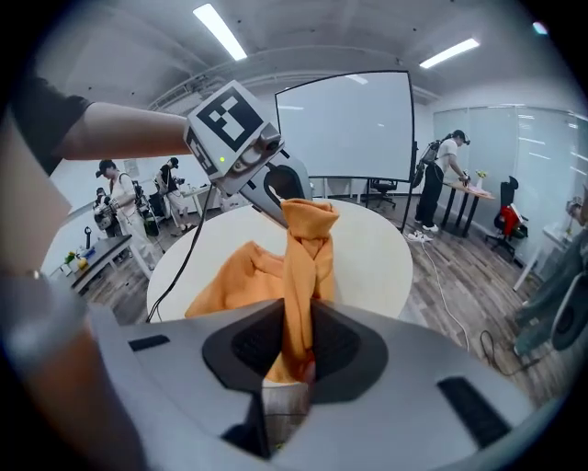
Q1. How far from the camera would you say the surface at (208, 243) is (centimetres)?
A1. The estimated depth of the surface at (208, 243) from the camera is 50.7 cm.

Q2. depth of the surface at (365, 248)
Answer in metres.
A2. The estimated depth of the surface at (365, 248) from the camera is 0.389 m.

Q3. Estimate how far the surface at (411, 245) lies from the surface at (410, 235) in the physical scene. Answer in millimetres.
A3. Measured in 3D, the distance from the surface at (410, 235) to the surface at (411, 245) is 206 mm.

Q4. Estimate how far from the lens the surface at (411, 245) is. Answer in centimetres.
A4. The surface at (411, 245) is at a depth of 146.8 cm.

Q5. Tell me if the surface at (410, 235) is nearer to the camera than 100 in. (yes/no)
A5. yes

